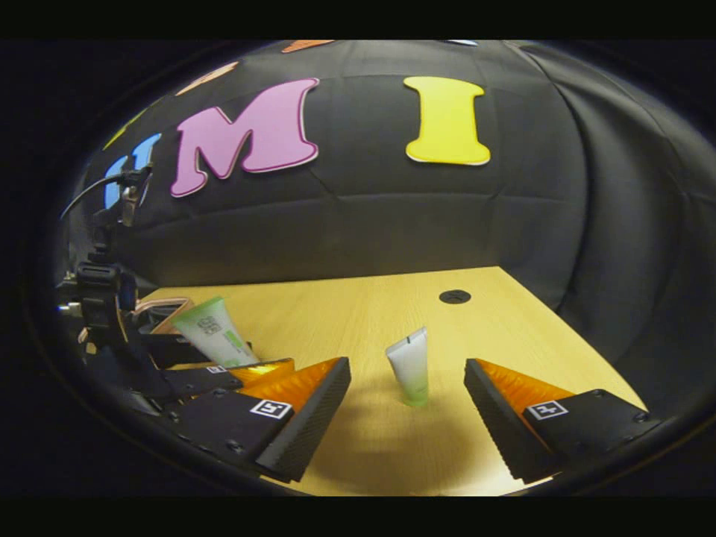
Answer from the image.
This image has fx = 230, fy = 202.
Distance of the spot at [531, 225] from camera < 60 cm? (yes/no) Yes
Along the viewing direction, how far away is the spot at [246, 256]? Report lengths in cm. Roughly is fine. 51 cm
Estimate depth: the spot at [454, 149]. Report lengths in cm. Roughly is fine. 33 cm
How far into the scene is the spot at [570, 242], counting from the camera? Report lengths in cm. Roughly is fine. 41 cm
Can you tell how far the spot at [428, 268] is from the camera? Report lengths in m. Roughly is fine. 0.51 m
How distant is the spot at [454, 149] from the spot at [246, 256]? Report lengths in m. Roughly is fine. 0.53 m
